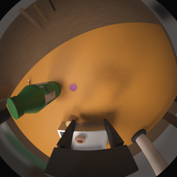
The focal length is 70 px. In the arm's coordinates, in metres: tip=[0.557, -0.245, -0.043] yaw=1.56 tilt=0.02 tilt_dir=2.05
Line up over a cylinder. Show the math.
Cylinder: at (70, 119)
Spot straight below the gripper: (89, 113)
Offset right in the picture ≈ -0.051 m
Offset up in the picture ≈ -0.003 m
Picture right, in the arm's axes = (cos(yaw), sin(yaw)) = (cos(1.56), sin(1.56)) = (0.011, 1.000)
Picture up, in the arm's axes = (-sin(yaw), cos(yaw)) = (-1.000, 0.011)
Move = offset right × picture right + offset up × picture up = -0.051 × (0.011, 1.000) + (-0.003) × (-1.000, 0.011) = (0.002, -0.051) m
Goal = tip + move = (0.557, -0.245) + (0.002, -0.051) = (0.559, -0.296) m
Distance to move = √(0.002² + (-0.051)²) = 0.051 m
Lined up already (within 0.02 m)? 0.051 ≥ 0.02, so no
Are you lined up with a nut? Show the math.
Nut: at (80, 137)
Spot straight below the gripper: (89, 113)
Offset right in the picture ≈ -0.034 m
Offset up in the picture ≈ -0.092 m
Picture right, in the arm's axes = (cos(yaw), sin(yaw)) = (cos(1.56), sin(1.56)) = (0.011, 1.000)
Picture up, in the arm's axes = (-sin(yaw), cos(yaw)) = (-1.000, 0.011)
Move = offset right × picture right + offset up × picture up = -0.034 × (0.011, 1.000) + (-0.092) × (-1.000, 0.011) = (0.092, -0.035) m
Goal = tip + move = (0.557, -0.245) + (0.092, -0.035) = (0.649, -0.280) m
Distance to move = √(0.092² + (-0.035)²) = 0.098 m
Lined up (within 0.02 m)? 0.098 ≥ 0.02, so no
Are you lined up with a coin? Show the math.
Coin: at (73, 87)
Spot straight below the gripper: (89, 113)
Offset right in the picture ≈ -0.040 m
Offset up in the picture ≈ 0.080 m
Picture right, in the arm's axes = (cos(yaw), sin(yaw)) = (cos(1.56), sin(1.56)) = (0.011, 1.000)
Picture up, in the arm's axes = (-sin(yaw), cos(yaw)) = (-1.000, 0.011)
Move = offset right × picture right + offset up × picture up = -0.040 × (0.011, 1.000) + 0.080 × (-1.000, 0.011) = (-0.080, -0.039) m
Goal = tip + move = (0.557, -0.245) + (-0.080, -0.039) = (0.477, -0.284) m
Distance to move = √((-0.080)² + (-0.039)²) = 0.089 m
Lined up (within 0.02 m)? 0.089 ≥ 0.02, so no
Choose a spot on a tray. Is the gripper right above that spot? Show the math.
Tray: at (90, 137)
Spot straight below the gripper: (89, 113)
Offset right in the picture ≈ 0.000 m
Offset up in the picture ≈ -0.110 m
Picture right, in the arm's axes = (cos(yaw), sin(yaw)) = (cos(1.56), sin(1.56)) = (0.011, 1.000)
Picture up, in the arm's axes = (-sin(yaw), cos(yaw)) = (-1.000, 0.011)
Move = offset right × picture right + offset up × picture up = 0.000 × (0.011, 1.000) + (-0.110) × (-1.000, 0.011) = (0.110, -0.001) m
Goal = tip + move = (0.557, -0.245) + (0.110, -0.001) = (0.667, -0.246) m
Distance to move = √(0.110² + (-0.001)²) = 0.110 m
Lined up (within 0.02 m)? 0.110 ≥ 0.02, so no
